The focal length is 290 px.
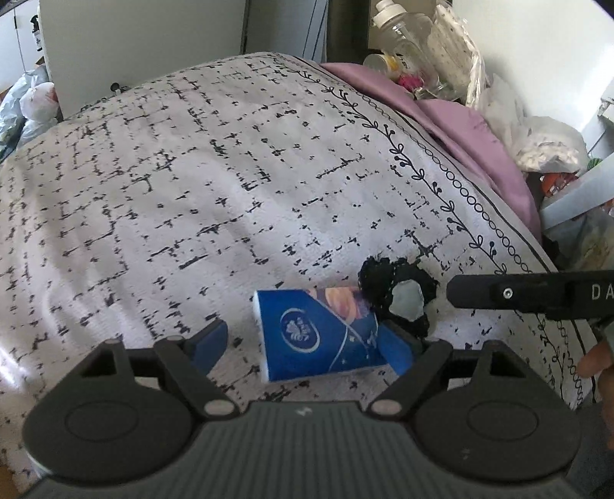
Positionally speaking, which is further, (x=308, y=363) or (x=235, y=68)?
(x=235, y=68)

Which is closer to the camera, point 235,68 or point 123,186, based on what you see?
point 123,186

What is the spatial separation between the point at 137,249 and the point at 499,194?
38.2 centimetres

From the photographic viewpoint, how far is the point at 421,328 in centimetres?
17.3

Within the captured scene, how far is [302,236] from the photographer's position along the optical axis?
20.3 centimetres

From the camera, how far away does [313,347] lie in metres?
0.143

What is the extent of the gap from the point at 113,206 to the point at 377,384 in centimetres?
23.2

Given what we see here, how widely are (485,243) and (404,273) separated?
0.368 ft

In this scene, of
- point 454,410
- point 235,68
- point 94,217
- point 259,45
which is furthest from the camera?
point 259,45

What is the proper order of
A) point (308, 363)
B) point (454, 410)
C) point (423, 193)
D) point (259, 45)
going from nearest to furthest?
1. point (454, 410)
2. point (308, 363)
3. point (423, 193)
4. point (259, 45)

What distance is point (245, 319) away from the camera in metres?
0.168

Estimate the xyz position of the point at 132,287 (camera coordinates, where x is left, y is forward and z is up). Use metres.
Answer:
(0.112, 0.164, -0.020)

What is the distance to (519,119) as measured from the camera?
0.363 meters

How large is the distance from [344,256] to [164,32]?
1.313m

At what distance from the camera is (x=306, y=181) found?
8.85 inches

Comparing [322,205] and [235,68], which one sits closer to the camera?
[322,205]

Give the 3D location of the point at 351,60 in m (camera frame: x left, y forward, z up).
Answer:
(-0.090, 0.433, 0.362)

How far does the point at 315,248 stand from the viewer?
0.200m

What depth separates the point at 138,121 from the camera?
233 millimetres

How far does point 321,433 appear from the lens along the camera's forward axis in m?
0.051

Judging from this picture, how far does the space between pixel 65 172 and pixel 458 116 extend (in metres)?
0.486

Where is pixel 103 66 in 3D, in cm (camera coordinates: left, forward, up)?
(82.5, 76.1, 78.7)

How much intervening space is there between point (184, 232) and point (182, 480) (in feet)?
0.581
